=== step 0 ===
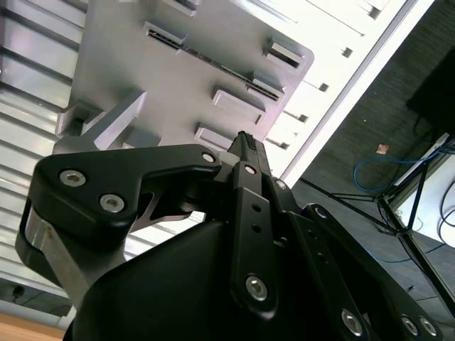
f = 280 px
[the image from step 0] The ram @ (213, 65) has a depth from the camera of 0.284 m.
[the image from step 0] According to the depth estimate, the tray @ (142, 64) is 0.289 m from the camera.
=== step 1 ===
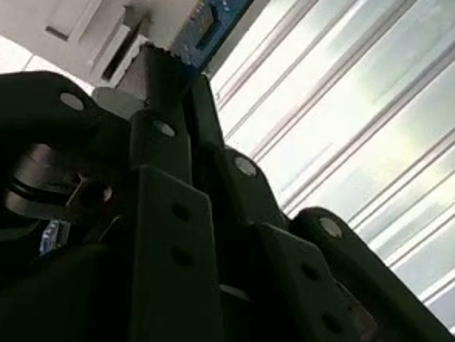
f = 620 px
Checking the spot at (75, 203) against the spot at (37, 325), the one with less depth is the spot at (37, 325).
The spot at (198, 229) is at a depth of 0.097 m.
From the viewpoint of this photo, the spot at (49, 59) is 0.319 m away.
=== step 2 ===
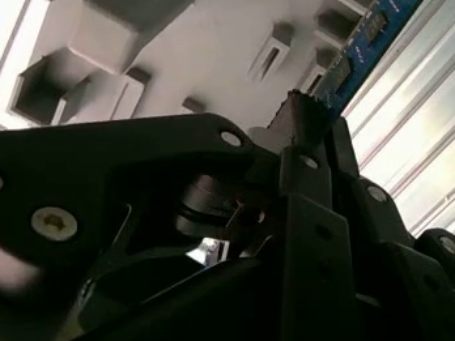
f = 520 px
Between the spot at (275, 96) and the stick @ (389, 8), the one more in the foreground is the stick @ (389, 8).
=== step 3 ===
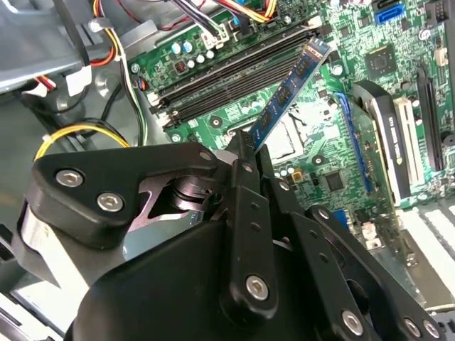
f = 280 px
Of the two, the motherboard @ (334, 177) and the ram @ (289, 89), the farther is the motherboard.
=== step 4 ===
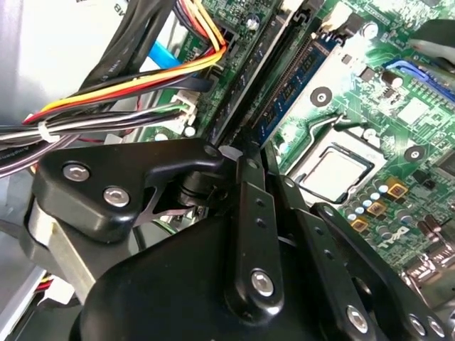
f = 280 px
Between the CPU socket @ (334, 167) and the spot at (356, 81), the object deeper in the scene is the CPU socket @ (334, 167).
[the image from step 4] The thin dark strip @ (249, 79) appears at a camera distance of 0.133 m.
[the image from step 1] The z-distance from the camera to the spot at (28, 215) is 0.108 m.
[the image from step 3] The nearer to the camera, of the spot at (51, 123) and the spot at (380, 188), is the spot at (380, 188).
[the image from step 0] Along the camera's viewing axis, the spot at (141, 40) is 0.277 m out.
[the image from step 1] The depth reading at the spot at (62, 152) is 0.110 m.
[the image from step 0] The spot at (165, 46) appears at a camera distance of 0.256 m.
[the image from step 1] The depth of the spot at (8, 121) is 0.098 m.
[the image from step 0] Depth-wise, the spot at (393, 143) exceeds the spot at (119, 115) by 0.982 m.
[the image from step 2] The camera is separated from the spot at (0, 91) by 0.434 m.
